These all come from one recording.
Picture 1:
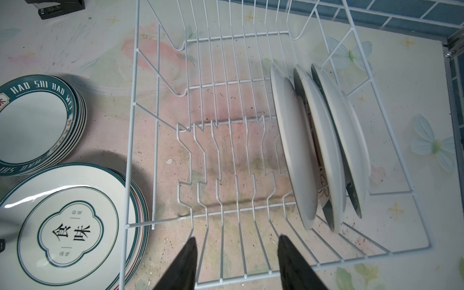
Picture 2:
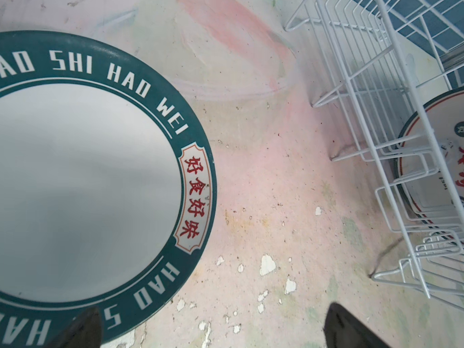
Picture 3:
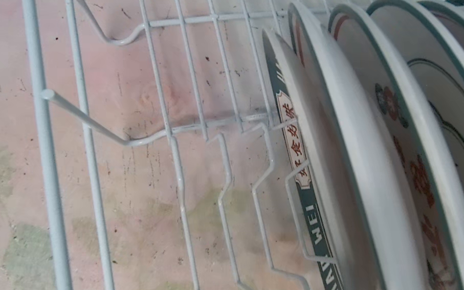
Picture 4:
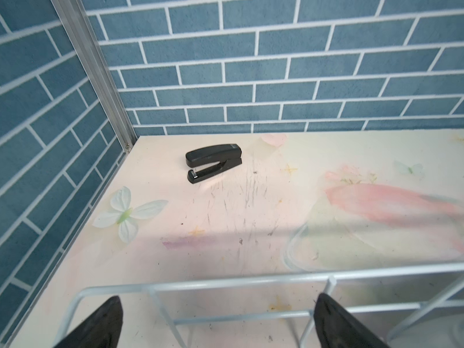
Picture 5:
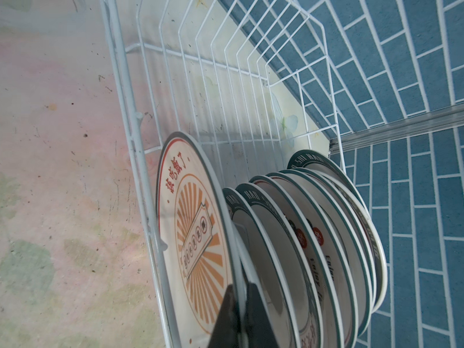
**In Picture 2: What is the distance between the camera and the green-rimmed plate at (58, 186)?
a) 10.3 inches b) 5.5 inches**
b) 5.5 inches

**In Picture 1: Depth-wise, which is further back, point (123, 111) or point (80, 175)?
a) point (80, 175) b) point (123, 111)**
b) point (123, 111)

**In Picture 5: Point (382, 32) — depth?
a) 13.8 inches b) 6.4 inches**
a) 13.8 inches

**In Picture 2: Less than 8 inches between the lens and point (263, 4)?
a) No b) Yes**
a) No

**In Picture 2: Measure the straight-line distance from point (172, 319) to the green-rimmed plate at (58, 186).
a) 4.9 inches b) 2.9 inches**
a) 4.9 inches

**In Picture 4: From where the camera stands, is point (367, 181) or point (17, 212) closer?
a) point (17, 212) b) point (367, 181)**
a) point (17, 212)

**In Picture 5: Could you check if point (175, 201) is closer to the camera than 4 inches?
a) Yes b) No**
b) No

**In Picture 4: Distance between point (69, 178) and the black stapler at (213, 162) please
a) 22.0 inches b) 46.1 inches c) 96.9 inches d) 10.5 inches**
d) 10.5 inches

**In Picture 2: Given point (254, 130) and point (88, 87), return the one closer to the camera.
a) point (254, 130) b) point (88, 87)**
b) point (88, 87)

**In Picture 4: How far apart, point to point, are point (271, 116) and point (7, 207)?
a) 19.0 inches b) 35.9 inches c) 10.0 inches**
a) 19.0 inches

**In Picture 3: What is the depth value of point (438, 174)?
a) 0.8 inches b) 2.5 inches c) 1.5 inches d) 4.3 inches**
d) 4.3 inches

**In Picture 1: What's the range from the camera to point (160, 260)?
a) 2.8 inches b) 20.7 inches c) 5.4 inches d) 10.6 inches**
d) 10.6 inches

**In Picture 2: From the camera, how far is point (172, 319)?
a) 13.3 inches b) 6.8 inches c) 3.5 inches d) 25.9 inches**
b) 6.8 inches

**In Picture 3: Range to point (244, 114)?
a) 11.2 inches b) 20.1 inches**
a) 11.2 inches

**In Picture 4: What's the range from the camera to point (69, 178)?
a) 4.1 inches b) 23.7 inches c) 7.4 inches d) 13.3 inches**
d) 13.3 inches

